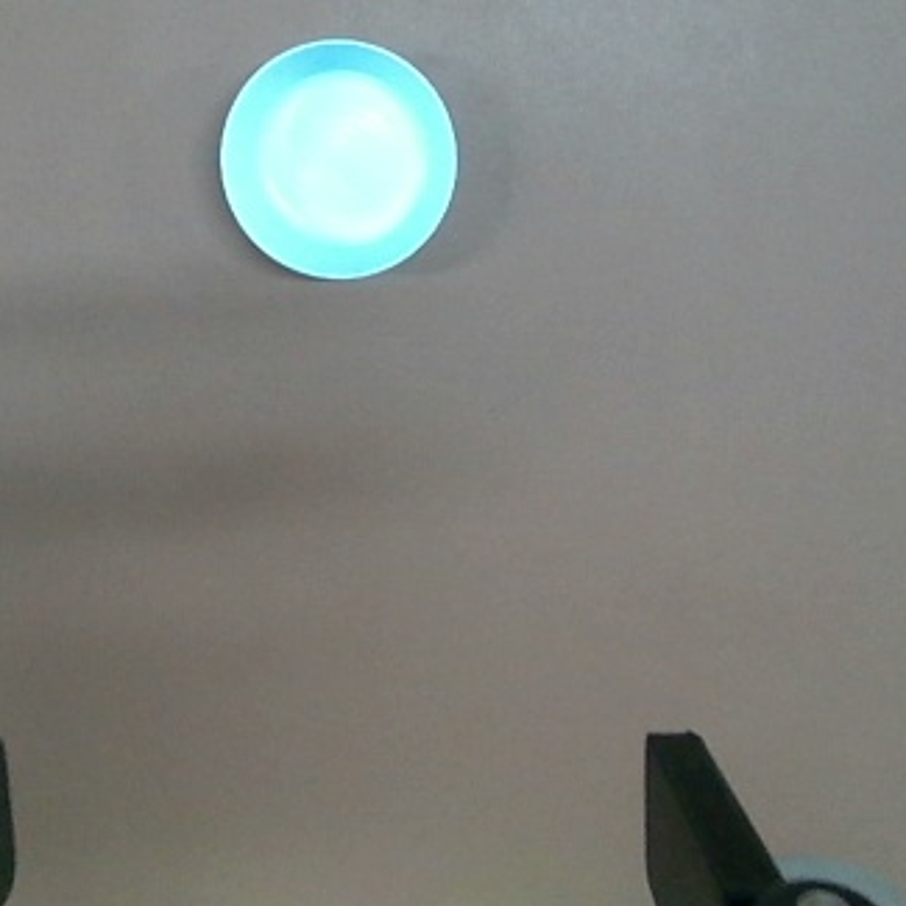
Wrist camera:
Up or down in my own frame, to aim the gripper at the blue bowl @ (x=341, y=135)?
In the gripper's own frame, the vertical direction toward the blue bowl @ (x=341, y=135) is up.
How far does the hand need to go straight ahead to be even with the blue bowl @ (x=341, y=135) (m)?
The blue bowl @ (x=341, y=135) lies ahead of the gripper tips, along the gripper axis, by 0.427 metres.
